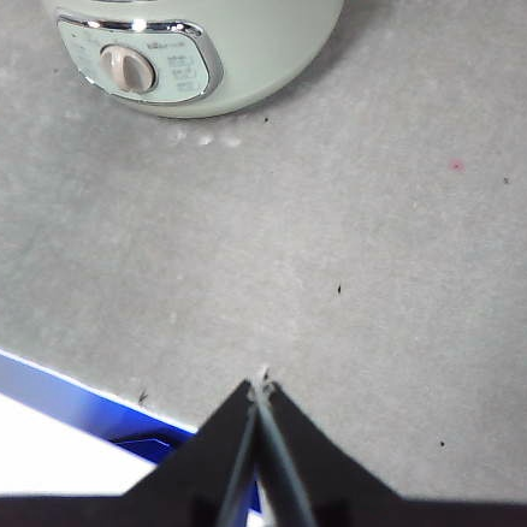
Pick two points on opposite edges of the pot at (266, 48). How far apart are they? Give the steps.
True size ~ 18.6 cm
Opposite edges: (71, 59), (313, 59)
Size in pixels = 313 - 71 = 242 px
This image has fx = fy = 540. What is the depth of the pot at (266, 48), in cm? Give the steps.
Distance from the camera = focal length * true size / size in pixels = 540 * 18.6 / 242 = 41.5 cm
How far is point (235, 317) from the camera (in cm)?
39.6
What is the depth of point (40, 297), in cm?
42.4
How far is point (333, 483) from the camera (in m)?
0.083
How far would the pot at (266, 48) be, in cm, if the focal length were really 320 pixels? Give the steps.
Distance from the camera = focal length * true size / size in pixels = 320 * 18.6 / 242 = 24.6 cm
